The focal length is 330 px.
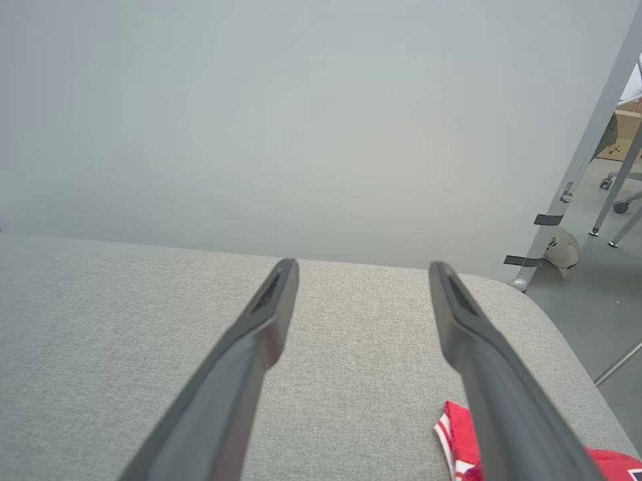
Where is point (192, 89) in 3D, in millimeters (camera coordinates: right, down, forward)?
(-202, -239, 530)

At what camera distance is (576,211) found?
1.614 m

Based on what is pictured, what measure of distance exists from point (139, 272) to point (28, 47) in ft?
1.502

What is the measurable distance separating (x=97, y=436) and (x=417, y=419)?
0.777 ft

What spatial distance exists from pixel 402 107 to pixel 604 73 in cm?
28.2

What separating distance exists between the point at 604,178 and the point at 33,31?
2685 mm

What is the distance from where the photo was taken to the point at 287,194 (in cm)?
60.2

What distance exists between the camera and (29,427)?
0.242 metres

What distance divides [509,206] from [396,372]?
39.9cm

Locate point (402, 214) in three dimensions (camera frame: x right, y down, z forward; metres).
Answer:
(0.147, -0.047, 0.584)

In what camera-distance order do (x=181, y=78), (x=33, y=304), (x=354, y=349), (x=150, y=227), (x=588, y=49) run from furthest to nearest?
1. (x=150, y=227)
2. (x=181, y=78)
3. (x=588, y=49)
4. (x=33, y=304)
5. (x=354, y=349)

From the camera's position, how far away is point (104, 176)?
0.653 metres

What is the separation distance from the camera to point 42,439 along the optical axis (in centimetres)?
23.7

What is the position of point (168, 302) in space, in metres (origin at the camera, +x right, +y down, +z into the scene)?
(-0.159, 0.066, 0.359)

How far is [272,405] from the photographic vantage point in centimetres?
26.5

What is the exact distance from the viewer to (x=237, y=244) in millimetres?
681

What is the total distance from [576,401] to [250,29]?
59.7cm

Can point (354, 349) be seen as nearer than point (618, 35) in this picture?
Yes

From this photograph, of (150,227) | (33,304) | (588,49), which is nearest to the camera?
(33,304)

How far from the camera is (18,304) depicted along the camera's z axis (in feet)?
1.135

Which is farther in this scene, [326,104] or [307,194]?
[307,194]

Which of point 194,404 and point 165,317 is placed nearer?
point 194,404

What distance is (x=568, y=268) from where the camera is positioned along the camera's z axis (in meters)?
1.142
